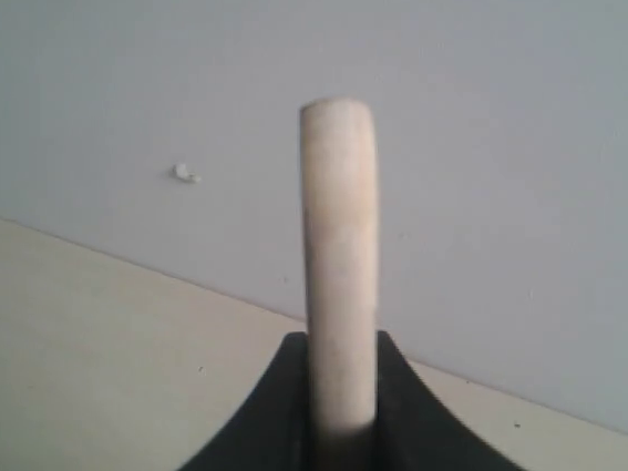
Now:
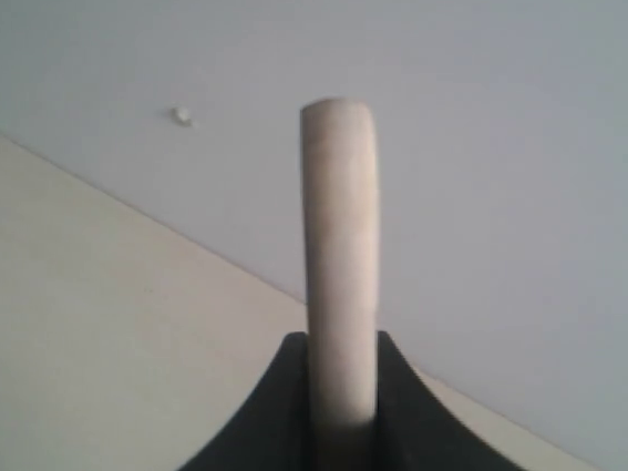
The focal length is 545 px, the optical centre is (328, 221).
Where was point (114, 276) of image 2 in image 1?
[160, 359]
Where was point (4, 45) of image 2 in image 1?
[11, 146]
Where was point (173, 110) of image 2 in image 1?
[173, 169]
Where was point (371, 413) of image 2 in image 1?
moved
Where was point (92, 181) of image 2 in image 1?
[130, 257]
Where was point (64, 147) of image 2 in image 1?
[95, 230]
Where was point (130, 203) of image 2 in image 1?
[170, 272]
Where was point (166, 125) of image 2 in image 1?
[174, 186]
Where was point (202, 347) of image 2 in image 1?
hidden
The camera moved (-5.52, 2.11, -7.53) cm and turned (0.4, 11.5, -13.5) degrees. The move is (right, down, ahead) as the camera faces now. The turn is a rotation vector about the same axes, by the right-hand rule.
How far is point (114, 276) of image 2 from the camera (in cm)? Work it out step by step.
In image 1: (160, 359)
Lens distortion: small
Without the rotation = (160, 359) rotated by (-0.4, -11.5, 13.5) degrees = (-1, 315)
Shift in x = -1 - 114 = -115 px
Pixels from centre = -1 - 328 = -329 px
Depth = (focal length × move right - pixels from centre × move ahead) / shift = (545 × (-5.52) - (-329) × (-7.53)) / (-115) = (-3008.4 - 2477.37) / (-115) = -5485.77 / (-115) = 47.7 cm
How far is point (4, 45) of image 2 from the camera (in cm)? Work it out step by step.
In image 1: (11, 146)
Lens distortion: small
Without the rotation = (11, 146) rotated by (-0.4, -11.5, 13.5) degrees = (-123, 42)
Shift in x = -123 - 4 = -127 px
Pixels from centre = -123 - 328 = -451 px
Depth = (focal length × move right - pixels from centre × move ahead) / shift = (545 × (-5.52) - (-451) × (-7.53)) / (-127) = (-3008.4 - 3396.03) / (-127) = -6404.43 / (-127) = 50.4 cm
